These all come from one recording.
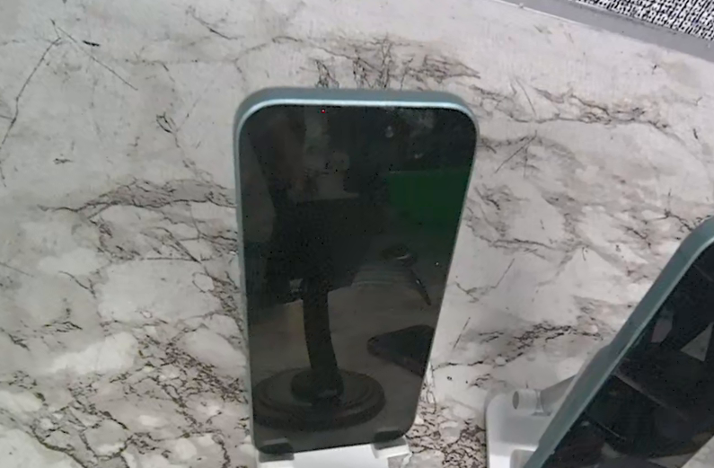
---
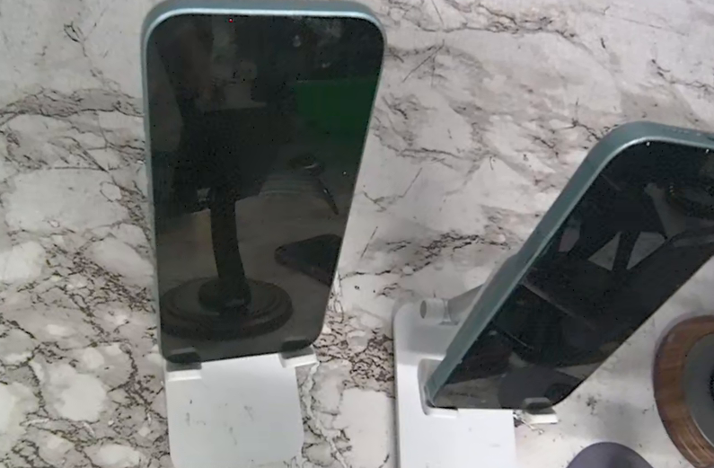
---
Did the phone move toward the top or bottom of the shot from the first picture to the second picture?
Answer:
Top.
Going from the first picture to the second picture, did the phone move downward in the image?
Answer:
No.
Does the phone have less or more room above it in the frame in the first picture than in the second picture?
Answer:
More.
